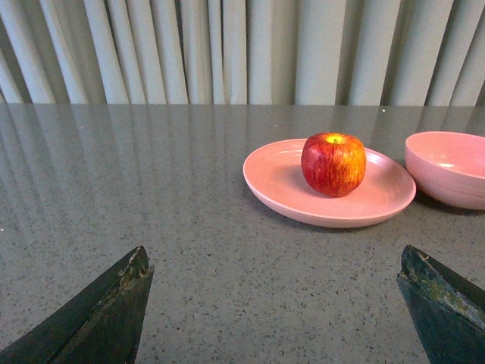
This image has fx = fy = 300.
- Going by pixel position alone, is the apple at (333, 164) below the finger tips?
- no
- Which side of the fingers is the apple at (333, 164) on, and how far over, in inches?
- right by 3.3 inches
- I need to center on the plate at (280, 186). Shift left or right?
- right
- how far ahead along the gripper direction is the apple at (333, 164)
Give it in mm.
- 203 millimetres
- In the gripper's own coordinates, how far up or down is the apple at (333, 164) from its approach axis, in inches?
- down by 2.6 inches
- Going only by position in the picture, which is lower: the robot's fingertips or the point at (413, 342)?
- the point at (413, 342)
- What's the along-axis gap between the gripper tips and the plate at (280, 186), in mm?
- 240 millimetres
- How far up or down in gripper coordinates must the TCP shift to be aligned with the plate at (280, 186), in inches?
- down by 4.5 inches
